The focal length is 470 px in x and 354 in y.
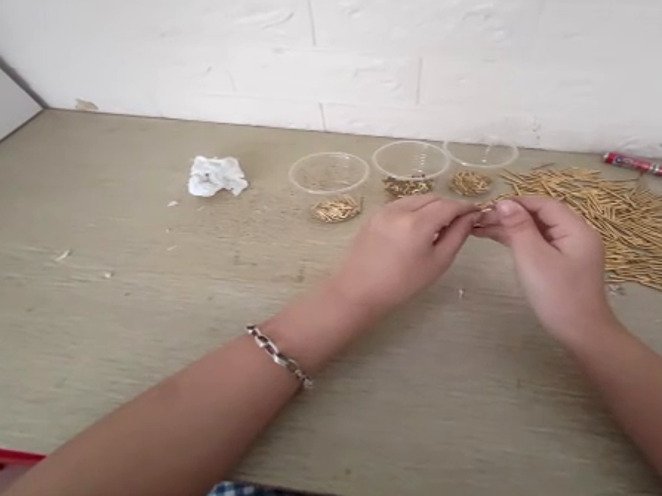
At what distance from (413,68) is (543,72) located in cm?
12.4

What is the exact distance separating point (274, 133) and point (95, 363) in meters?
0.334

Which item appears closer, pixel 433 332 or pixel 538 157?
pixel 433 332

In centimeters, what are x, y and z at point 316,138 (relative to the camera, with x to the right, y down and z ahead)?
(-1.7, -16.5, 52.4)

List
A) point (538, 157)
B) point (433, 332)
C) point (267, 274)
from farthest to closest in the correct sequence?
point (538, 157) → point (267, 274) → point (433, 332)

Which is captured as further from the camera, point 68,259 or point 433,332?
point 68,259

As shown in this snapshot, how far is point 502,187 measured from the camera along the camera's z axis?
447mm

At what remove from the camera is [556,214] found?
28.3 centimetres

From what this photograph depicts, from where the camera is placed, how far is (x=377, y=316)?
1.002 ft

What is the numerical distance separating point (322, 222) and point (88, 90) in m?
0.377

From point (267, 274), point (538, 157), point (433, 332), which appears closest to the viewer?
point (433, 332)

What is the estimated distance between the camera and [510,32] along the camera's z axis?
36.1 centimetres

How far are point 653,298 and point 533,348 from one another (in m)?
0.116

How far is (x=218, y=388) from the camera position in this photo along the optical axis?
0.282 meters

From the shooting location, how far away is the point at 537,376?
1.069ft

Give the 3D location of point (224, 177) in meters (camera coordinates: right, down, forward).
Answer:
(-0.101, -0.091, 0.457)

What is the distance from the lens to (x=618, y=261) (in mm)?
378

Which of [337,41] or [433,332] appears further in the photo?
[337,41]

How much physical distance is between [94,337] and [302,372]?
17.4cm

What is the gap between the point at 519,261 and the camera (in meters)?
0.283

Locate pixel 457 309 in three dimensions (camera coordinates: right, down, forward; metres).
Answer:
(0.096, 0.059, 0.362)

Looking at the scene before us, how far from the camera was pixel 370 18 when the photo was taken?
0.378 meters

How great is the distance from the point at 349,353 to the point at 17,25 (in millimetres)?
543
